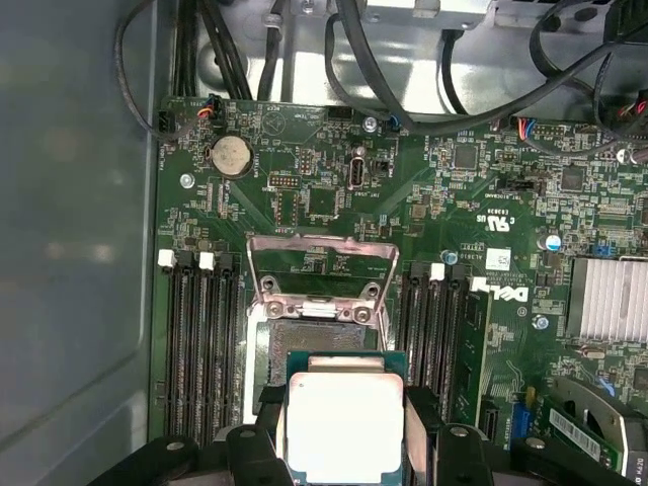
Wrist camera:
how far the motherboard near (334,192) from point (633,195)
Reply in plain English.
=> Looks like 163 millimetres.
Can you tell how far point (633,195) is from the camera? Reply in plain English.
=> Its depth is about 216 millimetres.
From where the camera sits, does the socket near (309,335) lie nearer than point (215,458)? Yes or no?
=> No.
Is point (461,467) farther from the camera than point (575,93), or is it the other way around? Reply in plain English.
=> Point (575,93) lies farther out.
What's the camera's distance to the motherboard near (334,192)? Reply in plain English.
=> The depth is 217 millimetres.
